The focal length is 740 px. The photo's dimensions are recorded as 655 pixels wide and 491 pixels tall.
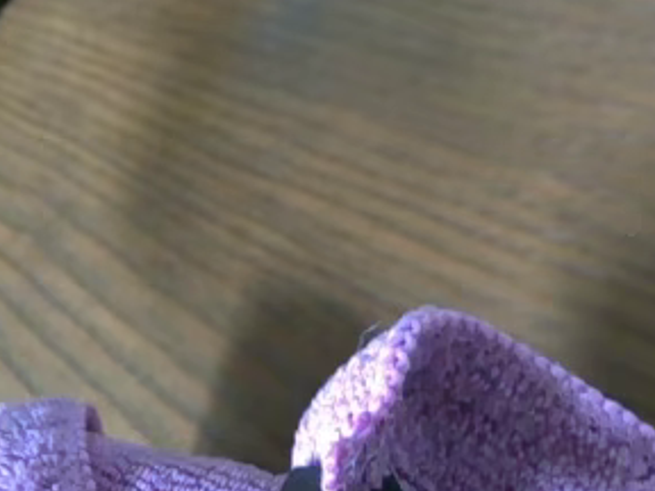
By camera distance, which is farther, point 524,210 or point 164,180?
point 164,180

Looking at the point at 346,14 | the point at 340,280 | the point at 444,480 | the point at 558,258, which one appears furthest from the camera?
the point at 346,14

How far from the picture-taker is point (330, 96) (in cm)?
19.5

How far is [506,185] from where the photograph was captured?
16.6cm

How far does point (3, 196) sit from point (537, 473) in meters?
0.20

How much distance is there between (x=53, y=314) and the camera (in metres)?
0.21

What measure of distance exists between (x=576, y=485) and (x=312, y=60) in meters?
0.14

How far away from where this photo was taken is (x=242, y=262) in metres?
0.19

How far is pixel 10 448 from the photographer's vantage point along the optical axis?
12.3 centimetres

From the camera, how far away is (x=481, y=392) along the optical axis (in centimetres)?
9.9

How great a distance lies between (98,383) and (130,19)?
4.63 inches

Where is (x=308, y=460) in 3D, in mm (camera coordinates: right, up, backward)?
(-2, -27, -93)

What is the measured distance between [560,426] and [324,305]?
3.36 inches

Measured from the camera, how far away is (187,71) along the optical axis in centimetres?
22.1

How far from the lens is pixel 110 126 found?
22.8cm

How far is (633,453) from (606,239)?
66 mm

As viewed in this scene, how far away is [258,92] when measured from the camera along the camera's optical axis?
20.6 centimetres

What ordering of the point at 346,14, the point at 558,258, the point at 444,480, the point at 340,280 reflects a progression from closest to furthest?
1. the point at 444,480
2. the point at 558,258
3. the point at 340,280
4. the point at 346,14

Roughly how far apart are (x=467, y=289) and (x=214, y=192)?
7.7 cm

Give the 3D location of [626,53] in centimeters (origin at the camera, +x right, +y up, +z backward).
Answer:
(6.6, 4.3, -16.3)

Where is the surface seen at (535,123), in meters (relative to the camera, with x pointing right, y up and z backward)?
(0.047, 0.028, -0.168)

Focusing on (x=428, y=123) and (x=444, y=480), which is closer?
(x=444, y=480)

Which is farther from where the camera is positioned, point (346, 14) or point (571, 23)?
point (346, 14)
